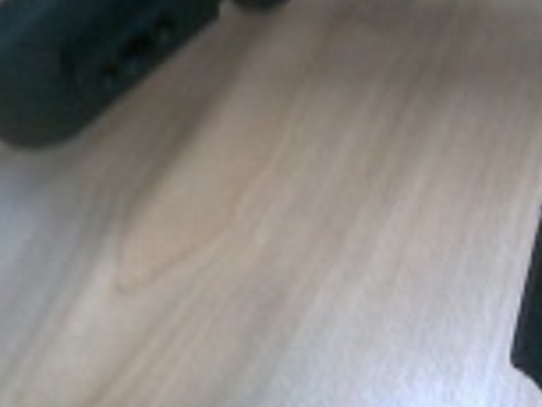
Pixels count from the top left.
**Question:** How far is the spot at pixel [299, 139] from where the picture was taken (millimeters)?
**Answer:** 206

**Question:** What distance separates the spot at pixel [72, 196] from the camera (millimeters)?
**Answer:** 175

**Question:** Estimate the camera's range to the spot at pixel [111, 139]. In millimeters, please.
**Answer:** 188

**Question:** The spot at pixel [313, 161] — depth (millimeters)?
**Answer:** 204

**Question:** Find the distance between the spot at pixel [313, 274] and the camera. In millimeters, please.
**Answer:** 183

